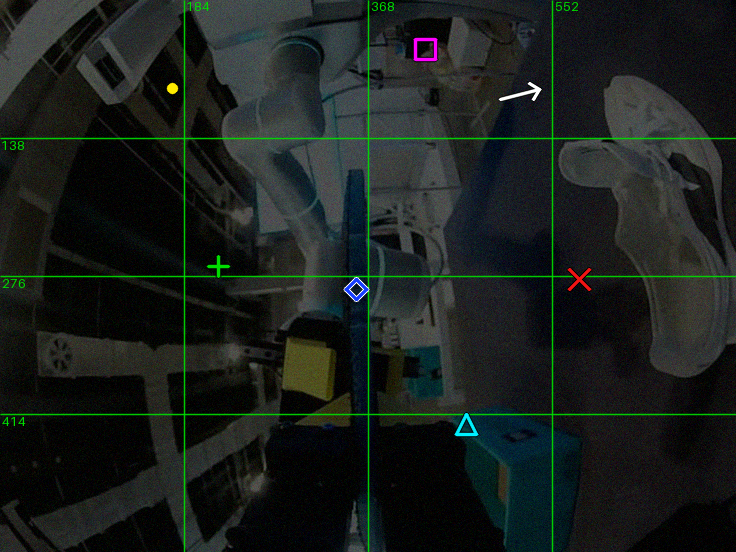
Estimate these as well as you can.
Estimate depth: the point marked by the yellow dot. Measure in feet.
The z-distance from the camera to the point marked by the yellow dot is 10.7 feet.
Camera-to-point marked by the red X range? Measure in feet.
Seen from the camera, the point marked by the red X lies at a depth of 1.2 feet.
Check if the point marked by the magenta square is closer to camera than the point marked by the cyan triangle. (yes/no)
no
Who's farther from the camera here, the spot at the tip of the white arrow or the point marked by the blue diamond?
Seen from the camera, of the spot at the tip of the white arrow and the point marked by the blue diamond the further one is the spot at the tip of the white arrow.
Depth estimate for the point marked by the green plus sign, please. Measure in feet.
The point marked by the green plus sign lies at roughly 17.9 feet from the camera.
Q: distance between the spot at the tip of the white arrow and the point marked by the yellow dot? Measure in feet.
A straight line from the spot at the tip of the white arrow to the point marked by the yellow dot would be 17.1 feet long.
